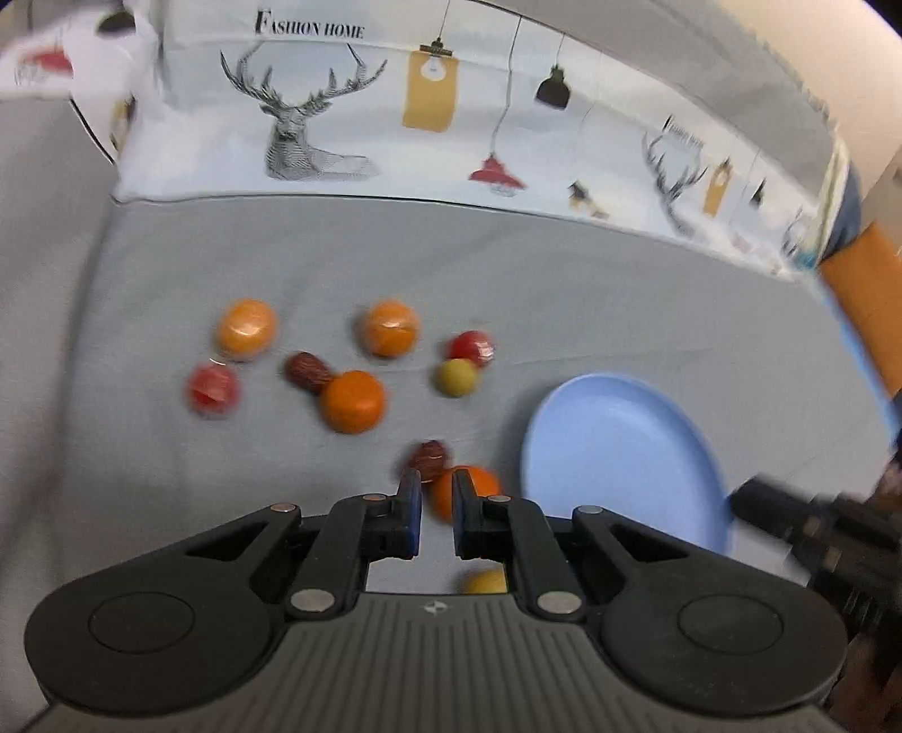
If the blue plate @ column 606, row 441 were picked up and set down at the yellow-green fruit @ column 458, row 375, which way would it have moved across the image: left or right?
[1] right
[2] left
2

For grasp planning: is the width of the yellow-green fruit @ column 458, row 375 less than 2 centimeters?
[1] Yes
[2] No
2

